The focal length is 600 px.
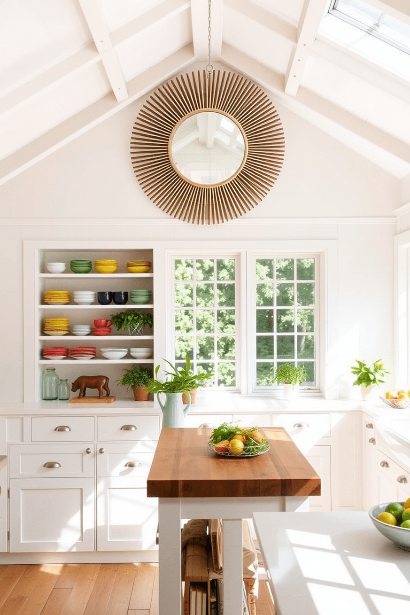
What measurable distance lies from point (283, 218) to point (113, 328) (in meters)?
1.55

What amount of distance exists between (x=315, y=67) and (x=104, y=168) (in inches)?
66.1

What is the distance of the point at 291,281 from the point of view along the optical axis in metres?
4.66

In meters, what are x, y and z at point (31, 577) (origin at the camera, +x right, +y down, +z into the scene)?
(-1.13, 1.77, 3.90)

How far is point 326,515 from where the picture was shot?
2.03 meters

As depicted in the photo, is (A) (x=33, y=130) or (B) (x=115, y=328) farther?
(B) (x=115, y=328)

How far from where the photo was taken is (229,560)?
2632mm

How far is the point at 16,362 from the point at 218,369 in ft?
4.95

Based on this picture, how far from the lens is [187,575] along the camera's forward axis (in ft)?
8.97

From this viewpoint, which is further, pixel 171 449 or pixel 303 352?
pixel 303 352

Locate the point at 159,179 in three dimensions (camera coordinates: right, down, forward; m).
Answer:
(-0.33, -0.93, 4.39)

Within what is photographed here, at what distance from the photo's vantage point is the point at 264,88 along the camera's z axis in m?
4.46

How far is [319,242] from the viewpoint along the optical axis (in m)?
4.48

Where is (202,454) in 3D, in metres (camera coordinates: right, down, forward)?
(-0.01, 0.71, 2.90)

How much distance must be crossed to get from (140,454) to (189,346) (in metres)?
0.96

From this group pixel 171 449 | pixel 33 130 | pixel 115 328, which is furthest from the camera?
pixel 115 328

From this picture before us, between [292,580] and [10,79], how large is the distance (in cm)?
279

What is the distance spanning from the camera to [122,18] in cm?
334

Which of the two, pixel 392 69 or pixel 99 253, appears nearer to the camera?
pixel 392 69

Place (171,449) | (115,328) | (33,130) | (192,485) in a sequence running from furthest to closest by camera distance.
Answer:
(115,328) > (33,130) > (171,449) > (192,485)

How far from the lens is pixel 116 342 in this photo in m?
4.64

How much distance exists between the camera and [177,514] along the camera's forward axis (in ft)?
8.26

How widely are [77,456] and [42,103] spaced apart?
7.57 ft
